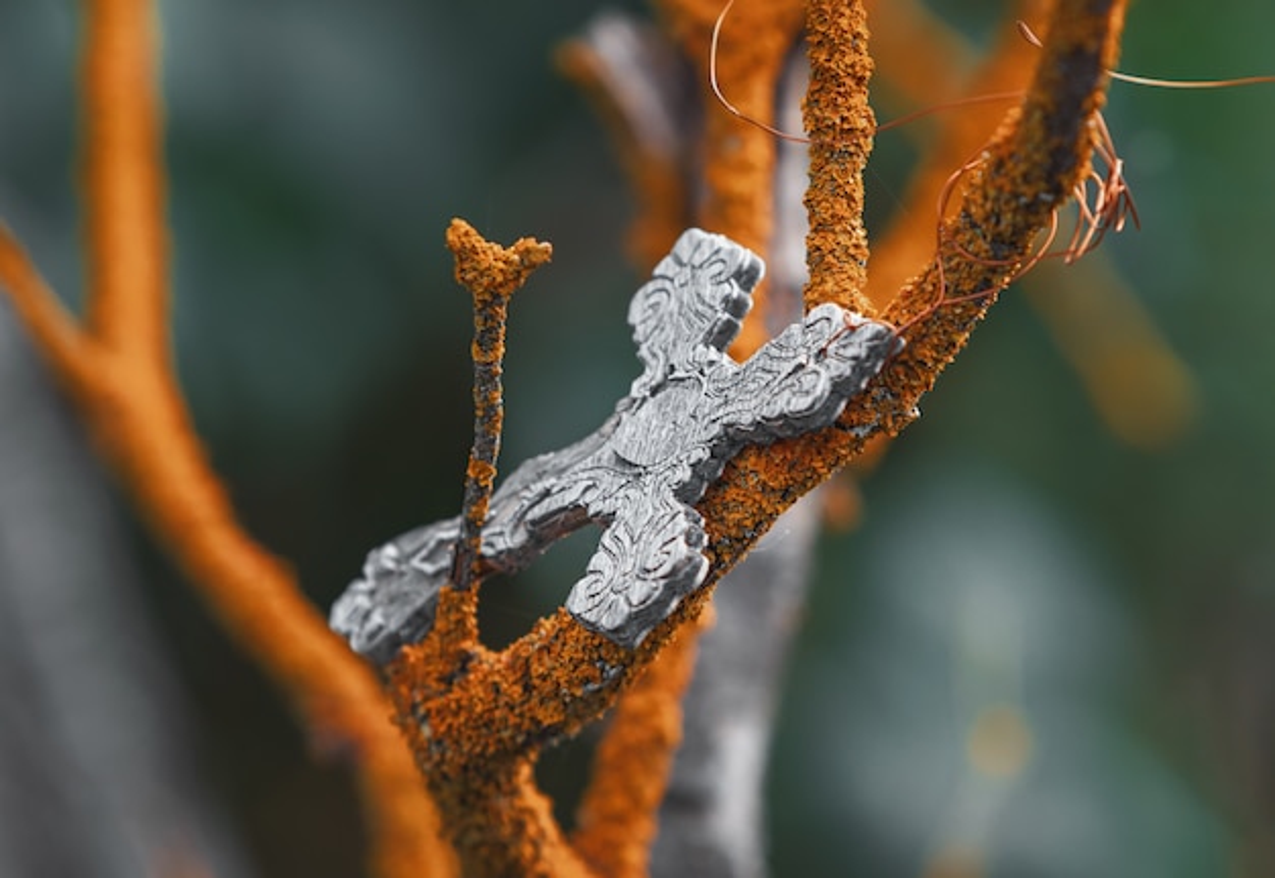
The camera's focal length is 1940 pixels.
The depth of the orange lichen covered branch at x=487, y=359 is 14 centimetres.
